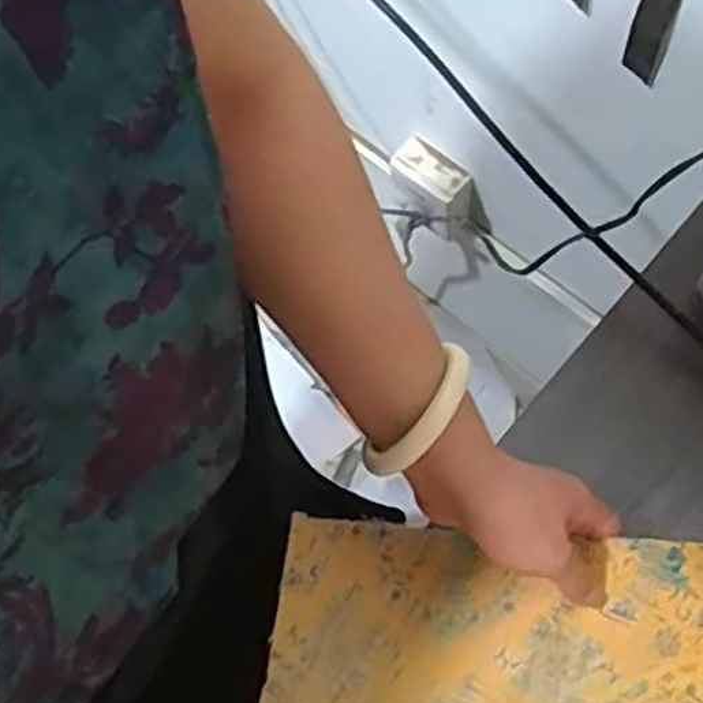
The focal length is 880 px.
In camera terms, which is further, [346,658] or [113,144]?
[346,658]

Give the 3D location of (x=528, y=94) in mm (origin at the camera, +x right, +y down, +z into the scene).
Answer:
(149, -215, 722)

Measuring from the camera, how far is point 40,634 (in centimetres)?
31.5

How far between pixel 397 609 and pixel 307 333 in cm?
19.7

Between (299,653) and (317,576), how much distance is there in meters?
0.045

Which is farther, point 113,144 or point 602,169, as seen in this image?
point 602,169

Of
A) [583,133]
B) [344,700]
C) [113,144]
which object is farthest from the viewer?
[583,133]

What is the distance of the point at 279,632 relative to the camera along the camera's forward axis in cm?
54.0

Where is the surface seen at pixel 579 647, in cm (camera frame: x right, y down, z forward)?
(13.1, 16.8, 50.4)

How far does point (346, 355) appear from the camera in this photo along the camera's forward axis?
0.439 meters

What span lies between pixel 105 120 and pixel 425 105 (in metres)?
0.673

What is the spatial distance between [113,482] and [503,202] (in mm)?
653

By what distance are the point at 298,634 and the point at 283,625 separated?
1.1 cm

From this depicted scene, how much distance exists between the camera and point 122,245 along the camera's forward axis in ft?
0.831

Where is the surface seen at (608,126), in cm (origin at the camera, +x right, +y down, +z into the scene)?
(20.3, -17.8, 67.9)

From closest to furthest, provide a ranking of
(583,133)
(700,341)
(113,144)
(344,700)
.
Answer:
1. (113,144)
2. (344,700)
3. (700,341)
4. (583,133)

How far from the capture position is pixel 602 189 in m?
0.746

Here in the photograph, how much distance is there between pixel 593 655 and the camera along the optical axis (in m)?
0.501

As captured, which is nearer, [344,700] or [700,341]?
[344,700]

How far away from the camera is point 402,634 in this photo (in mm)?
532

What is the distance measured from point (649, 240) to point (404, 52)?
291 millimetres

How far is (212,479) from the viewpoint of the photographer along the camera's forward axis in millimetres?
361

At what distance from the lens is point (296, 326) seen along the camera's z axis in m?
0.444
